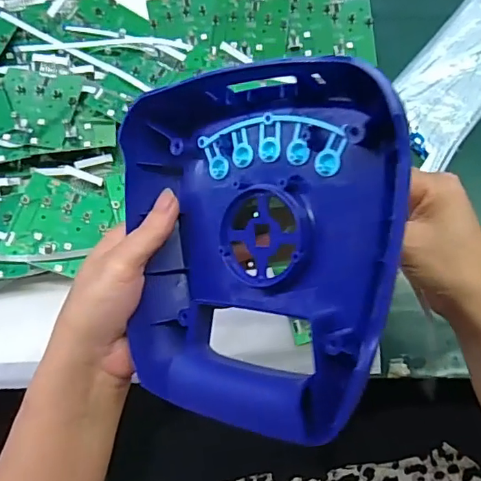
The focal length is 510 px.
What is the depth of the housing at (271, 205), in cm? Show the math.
Opposite edges: (291, 57), (288, 442)
Real size ~ 20.3 cm
Size in pixels = sqrt((291 - 288)**2 + (442 - 57)**2) = 385 px
Distance = focal length * real size / size in pixels = 510 * 20.3 / 385 = 26.9 cm
